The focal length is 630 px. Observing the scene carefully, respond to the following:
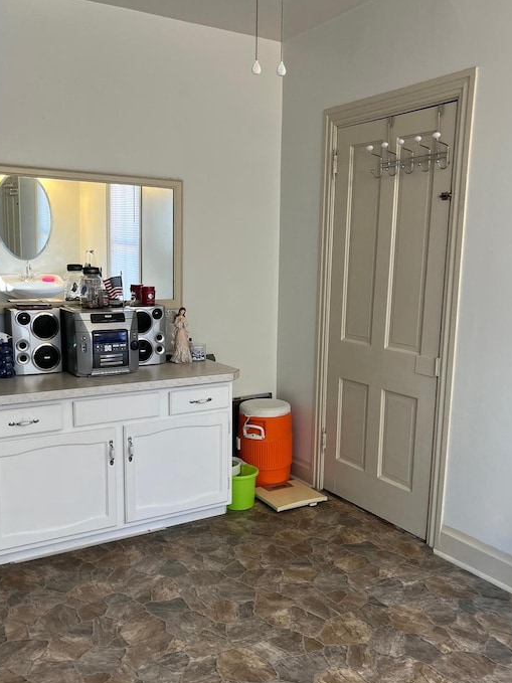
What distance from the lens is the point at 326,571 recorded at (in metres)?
2.89

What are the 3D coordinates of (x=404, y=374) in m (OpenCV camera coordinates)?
(0.76, 0.17, 3.21)

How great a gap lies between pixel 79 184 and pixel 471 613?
2.77 m

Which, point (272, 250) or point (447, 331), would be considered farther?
point (272, 250)

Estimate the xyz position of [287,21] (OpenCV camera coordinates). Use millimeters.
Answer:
(176, -1785, 3602)

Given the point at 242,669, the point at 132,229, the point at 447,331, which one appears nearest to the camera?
the point at 242,669

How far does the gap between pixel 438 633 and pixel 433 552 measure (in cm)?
66

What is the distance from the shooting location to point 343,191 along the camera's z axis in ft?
11.6

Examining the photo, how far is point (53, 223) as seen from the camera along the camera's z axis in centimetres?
331

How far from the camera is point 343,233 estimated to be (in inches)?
141

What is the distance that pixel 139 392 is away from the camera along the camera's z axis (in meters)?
3.09

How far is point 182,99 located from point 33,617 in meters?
2.75

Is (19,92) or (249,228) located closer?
(19,92)

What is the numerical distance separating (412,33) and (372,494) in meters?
2.35

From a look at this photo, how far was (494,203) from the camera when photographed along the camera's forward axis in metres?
2.70

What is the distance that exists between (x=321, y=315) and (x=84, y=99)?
1.73 metres

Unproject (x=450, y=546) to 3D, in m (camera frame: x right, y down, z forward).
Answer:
(0.93, 0.98, 2.99)

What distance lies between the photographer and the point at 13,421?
280 cm

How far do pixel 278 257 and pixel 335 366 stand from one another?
2.85ft

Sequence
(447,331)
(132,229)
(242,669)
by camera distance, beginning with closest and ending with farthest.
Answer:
(242,669), (447,331), (132,229)

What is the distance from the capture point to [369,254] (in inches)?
134

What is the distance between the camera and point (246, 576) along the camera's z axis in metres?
2.84

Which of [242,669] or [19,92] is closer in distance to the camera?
[242,669]
